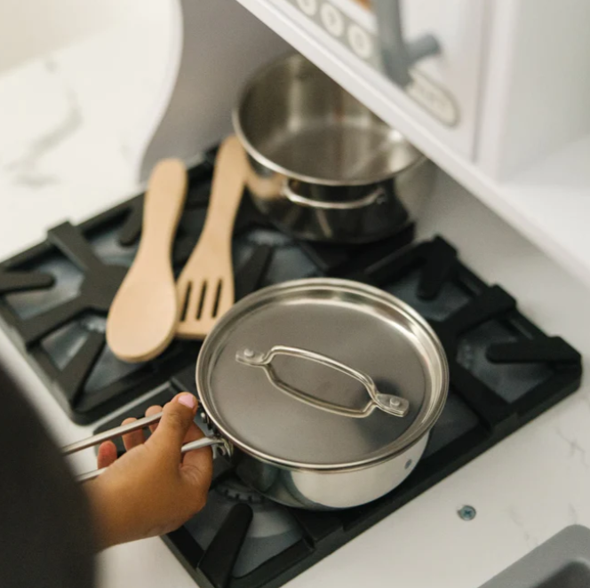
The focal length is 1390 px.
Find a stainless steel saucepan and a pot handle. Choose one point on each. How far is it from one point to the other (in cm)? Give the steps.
Stainless steel saucepan: pixel (318, 391), depth ≈ 73.7 cm
Pot handle: pixel (330, 362), depth ≈ 71.8 cm
Offset in the image plane ≈ 1.7 cm
Depth offset = 73.7 - 71.8 = 1.9 cm
Straight-line distance = sqrt(offset in the image plane^2 + depth offset^2) = sqrt(1.7^2 + 1.9^2) = 2.5 cm
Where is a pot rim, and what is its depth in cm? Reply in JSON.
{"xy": [304, 466], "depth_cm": 69.0}
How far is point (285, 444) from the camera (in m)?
0.71
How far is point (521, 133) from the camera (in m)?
0.62
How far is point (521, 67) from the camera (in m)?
0.59
